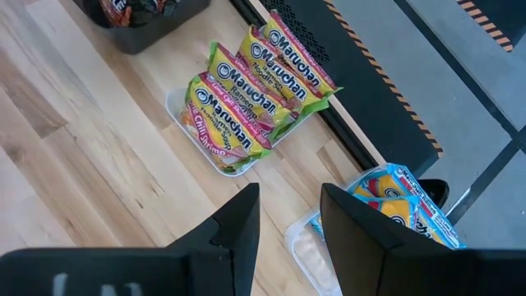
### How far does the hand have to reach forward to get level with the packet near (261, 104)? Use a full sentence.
Only counting the approach direction, the packet near (261, 104) is forward of the fingertip plane by 243mm.

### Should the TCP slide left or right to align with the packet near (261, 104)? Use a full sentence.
To bring the tool in line with the packet near (261, 104), nudge it left.

